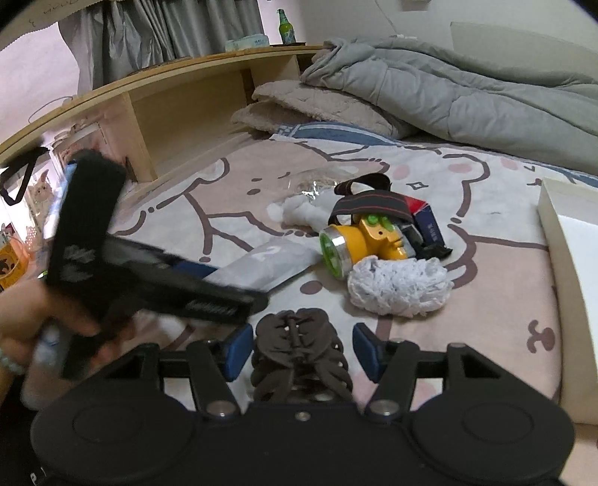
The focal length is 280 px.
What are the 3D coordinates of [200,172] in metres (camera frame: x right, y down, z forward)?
(-0.215, -0.178, 0.524)

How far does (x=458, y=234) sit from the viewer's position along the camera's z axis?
0.29 m

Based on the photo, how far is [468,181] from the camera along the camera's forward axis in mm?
376

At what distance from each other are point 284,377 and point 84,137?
738 mm

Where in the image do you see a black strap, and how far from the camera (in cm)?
(376, 205), 23.4 cm

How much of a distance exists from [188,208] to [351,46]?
2.045 ft

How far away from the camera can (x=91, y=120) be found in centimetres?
51.4

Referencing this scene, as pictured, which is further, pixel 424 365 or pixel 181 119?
pixel 181 119

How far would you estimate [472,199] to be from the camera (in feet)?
1.12

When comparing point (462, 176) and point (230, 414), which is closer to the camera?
point (230, 414)

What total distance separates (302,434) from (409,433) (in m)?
0.02

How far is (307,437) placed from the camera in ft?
0.16

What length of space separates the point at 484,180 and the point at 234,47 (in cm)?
101.6

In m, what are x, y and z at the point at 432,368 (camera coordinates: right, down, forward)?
(0.043, 0.037, 0.082)

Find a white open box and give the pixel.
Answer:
(572, 261)

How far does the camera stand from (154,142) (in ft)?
2.62

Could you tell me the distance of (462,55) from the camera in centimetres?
63.9

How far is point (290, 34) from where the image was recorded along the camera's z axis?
103.8 cm

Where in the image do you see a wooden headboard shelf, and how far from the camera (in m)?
(179, 108), 0.836 m

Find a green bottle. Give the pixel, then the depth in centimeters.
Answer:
(285, 26), 100.7 centimeters
